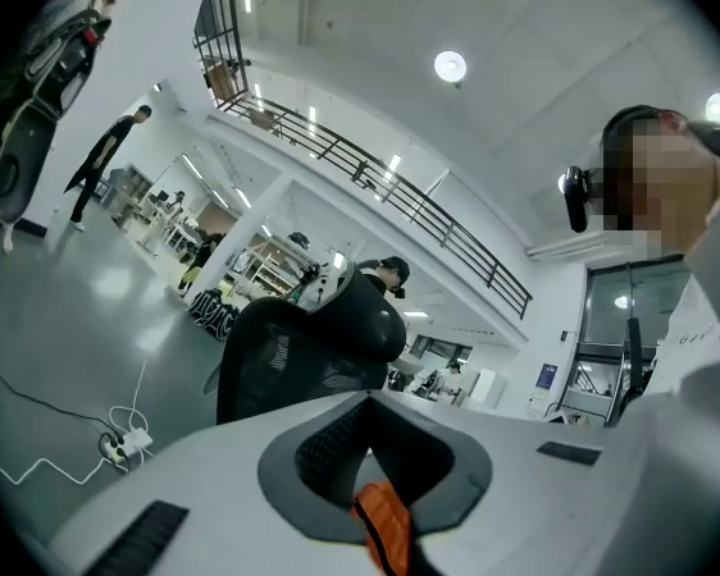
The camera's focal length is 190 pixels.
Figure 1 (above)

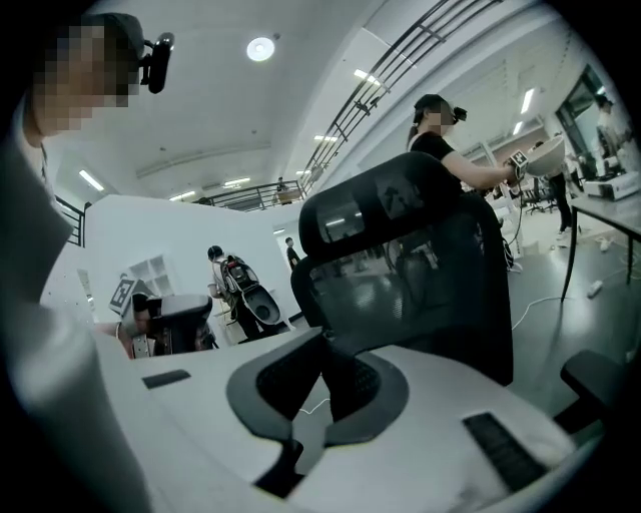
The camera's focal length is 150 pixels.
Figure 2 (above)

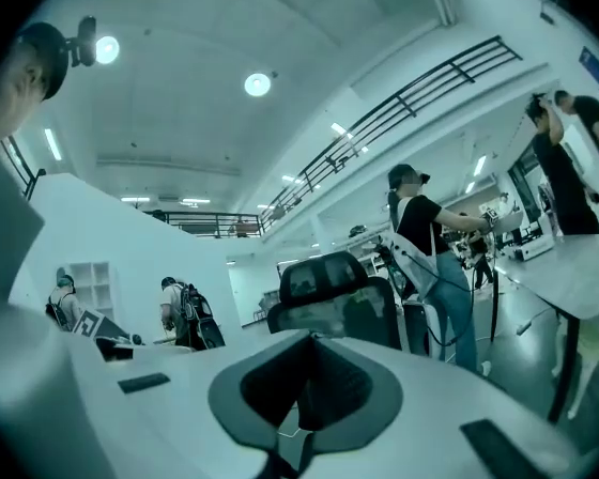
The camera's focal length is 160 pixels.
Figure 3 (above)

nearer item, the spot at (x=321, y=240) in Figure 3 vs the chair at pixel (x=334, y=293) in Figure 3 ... the chair at pixel (x=334, y=293) in Figure 3
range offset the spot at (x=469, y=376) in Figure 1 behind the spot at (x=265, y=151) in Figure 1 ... 3.0 feet
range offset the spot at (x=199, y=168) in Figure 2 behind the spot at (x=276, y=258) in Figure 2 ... 6.1 feet
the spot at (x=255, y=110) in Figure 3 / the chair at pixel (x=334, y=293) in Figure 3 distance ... 18.2 feet
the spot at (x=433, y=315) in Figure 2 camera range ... 0.9 feet
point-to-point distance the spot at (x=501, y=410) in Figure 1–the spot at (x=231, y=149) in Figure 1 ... 23.8 feet
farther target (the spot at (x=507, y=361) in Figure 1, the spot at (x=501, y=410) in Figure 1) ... the spot at (x=507, y=361) in Figure 1
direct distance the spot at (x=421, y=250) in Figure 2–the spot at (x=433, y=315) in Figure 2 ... 0.5 feet
